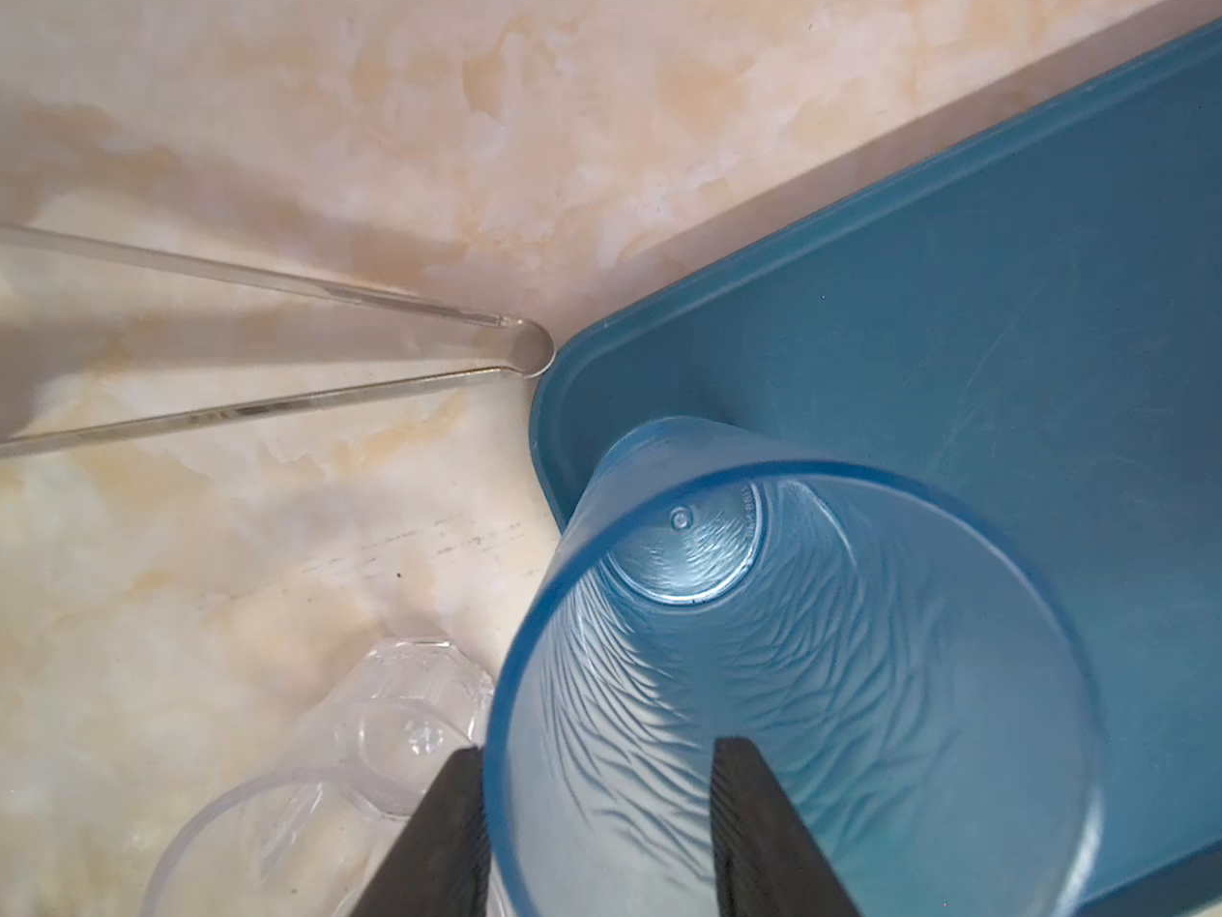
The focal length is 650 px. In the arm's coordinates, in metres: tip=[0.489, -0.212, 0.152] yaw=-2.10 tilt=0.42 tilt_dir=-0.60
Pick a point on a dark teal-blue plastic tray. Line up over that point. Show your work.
Dark teal-blue plastic tray: pixel (1162, 318)
Going straight down, the gripper lands at: (583, 553)
Offset right in the picture ≈ 0.199 m
Offset up in the picture ≈ 0.074 m
Picture right, in the arm's axes = (cos(yaw), sin(yaw)) = (cos(-2.10), sin(-2.10)) = (-0.505, -0.863)
Picture up, in the arm's axes = (-sin(yaw), cos(yaw)) = (0.863, -0.505)
Move = offset right × picture right + offset up × picture up = 0.199 × (-0.505, -0.863) + 0.074 × (0.863, -0.505) = (-0.037, -0.209) m
Goal = tip + move = (0.489, -0.212) + (-0.037, -0.209) = (0.452, -0.421) m
Distance to move = √((-0.037)² + (-0.209)²) = 0.212 m
Lined up already (within 0.02 m)? 0.212 ≥ 0.02, so no
